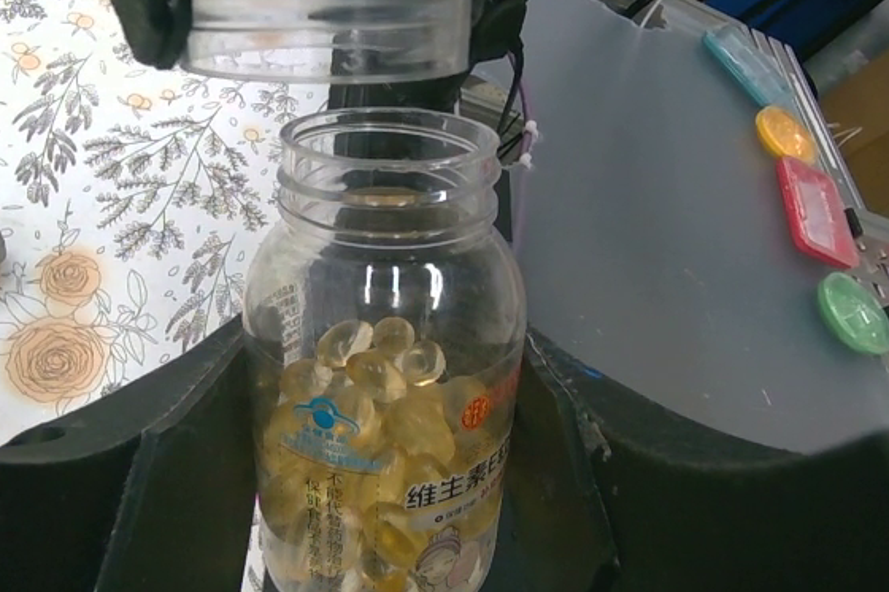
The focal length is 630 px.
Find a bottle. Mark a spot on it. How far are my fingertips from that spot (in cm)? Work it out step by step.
Where the fingertips would meet: pixel (383, 320), depth ~ 14.9 cm
Bottle: pixel (386, 302), depth ~ 9.7 cm
Ahead = object depth - fingertip depth = 9.7 - 14.9 = -5.2 cm
Right of the fingertips ~ 0.1 cm
Down from the fingertips ~ -0.9 cm
Straight-line distance = sqrt(ahead**2 + right**2 + down**2) = sqrt((-5.2)**2 + 0.1**2 + (-0.9)**2) = 5.3 cm
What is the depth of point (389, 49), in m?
0.071
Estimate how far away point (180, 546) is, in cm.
8.1
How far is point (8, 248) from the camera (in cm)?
29.5
